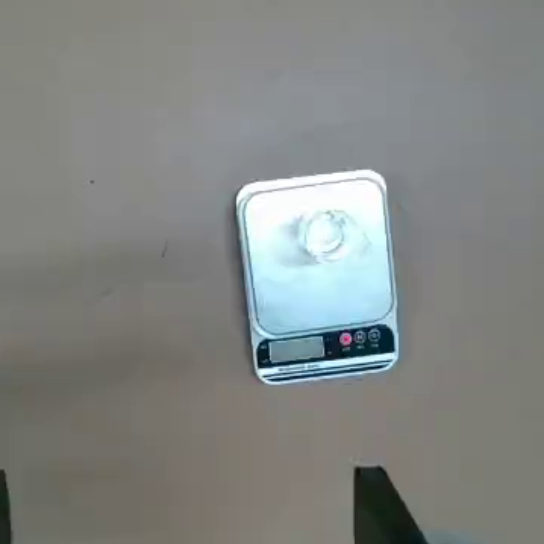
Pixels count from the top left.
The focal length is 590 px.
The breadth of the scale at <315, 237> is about 5.6 inches.
